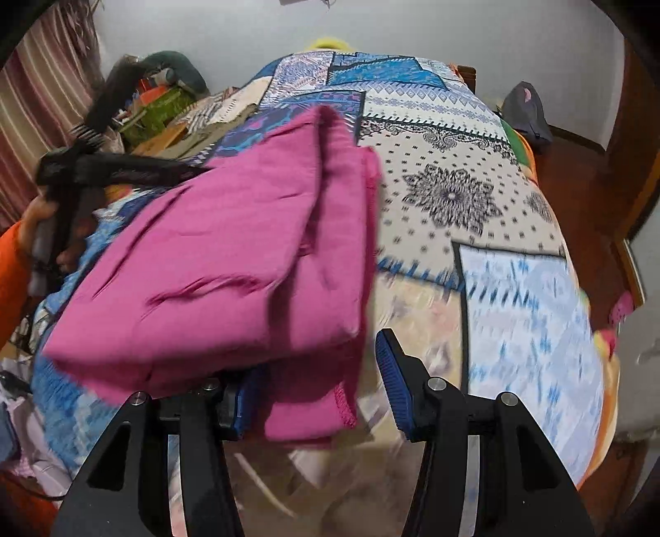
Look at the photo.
Is point (x=295, y=459) nearer the camera than the bedspread located at (x=474, y=207), or is it the reverse? Answer: point (x=295, y=459)
Need depth of point (x=478, y=200) from the camera. Answer: approximately 21.6 cm
How far would I have to move to get from point (x=152, y=335) to the bedspread located at (x=474, y=207) in a straight line? Answer: approximately 26.8 cm
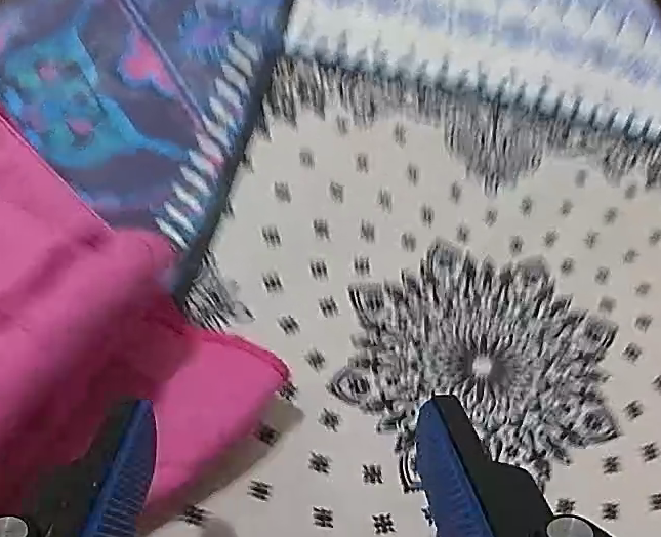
Need depth of point (x=228, y=414) from the camera. Answer: approximately 16.4 cm
How far would I have to move to get from point (x=9, y=178) to point (x=302, y=217) in a straight line? Answer: approximately 11.6 cm
